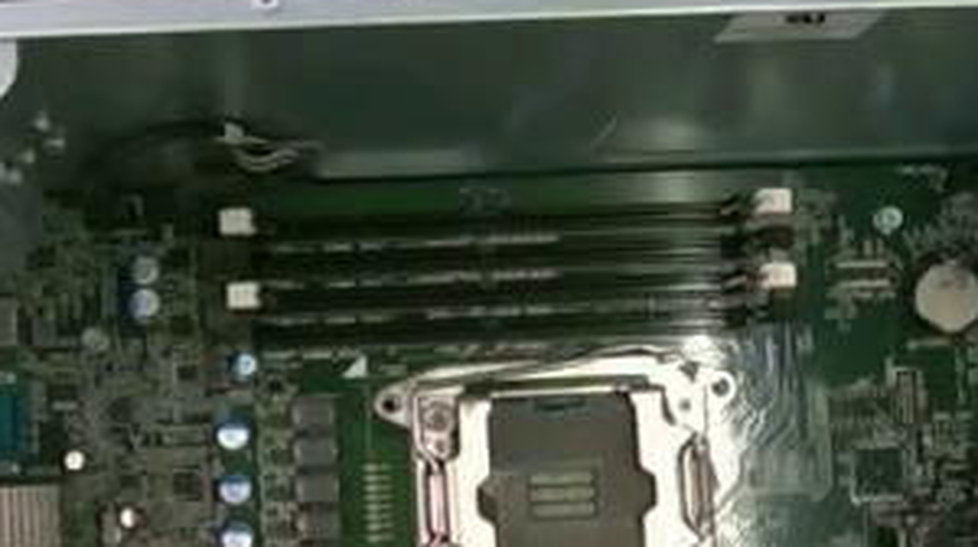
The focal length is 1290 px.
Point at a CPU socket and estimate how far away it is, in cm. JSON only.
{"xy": [559, 473], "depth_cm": 35.7}
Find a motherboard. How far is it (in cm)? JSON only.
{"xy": [438, 532], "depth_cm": 35.4}
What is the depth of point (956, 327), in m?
0.358
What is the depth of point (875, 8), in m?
0.219
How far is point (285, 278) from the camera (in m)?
0.356
